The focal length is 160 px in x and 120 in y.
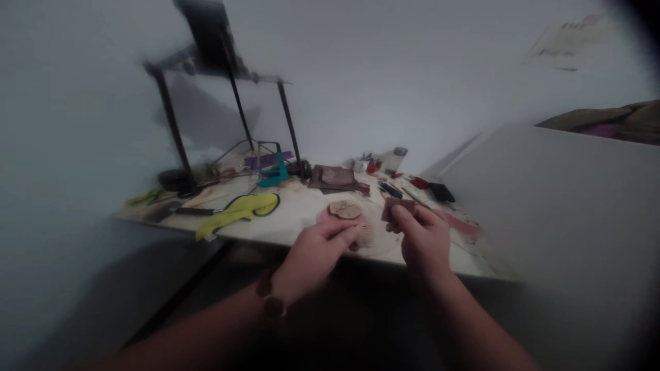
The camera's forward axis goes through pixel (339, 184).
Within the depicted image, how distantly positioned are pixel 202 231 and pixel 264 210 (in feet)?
0.57

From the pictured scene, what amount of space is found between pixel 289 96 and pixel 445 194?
4.394ft

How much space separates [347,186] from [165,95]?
648 mm

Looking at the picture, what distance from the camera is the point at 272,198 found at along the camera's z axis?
581 mm

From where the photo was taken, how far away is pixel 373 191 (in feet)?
2.44

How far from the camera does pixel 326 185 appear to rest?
0.74 meters

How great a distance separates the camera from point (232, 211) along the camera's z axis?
509 mm

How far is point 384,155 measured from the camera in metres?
0.95

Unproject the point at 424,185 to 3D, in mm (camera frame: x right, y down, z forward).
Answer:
(433, 4, 823)

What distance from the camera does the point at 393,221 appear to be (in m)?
0.27

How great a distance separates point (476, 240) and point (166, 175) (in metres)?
1.11

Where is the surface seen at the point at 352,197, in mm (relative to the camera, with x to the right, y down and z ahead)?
(57, 75, 683)

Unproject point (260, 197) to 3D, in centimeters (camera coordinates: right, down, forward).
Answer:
(-27.7, 6.0, 56.9)

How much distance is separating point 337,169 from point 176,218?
673 millimetres

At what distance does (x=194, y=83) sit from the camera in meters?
0.67

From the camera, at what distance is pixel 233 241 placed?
98.2 cm

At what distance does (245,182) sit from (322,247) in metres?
0.61

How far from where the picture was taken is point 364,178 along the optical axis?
0.85m
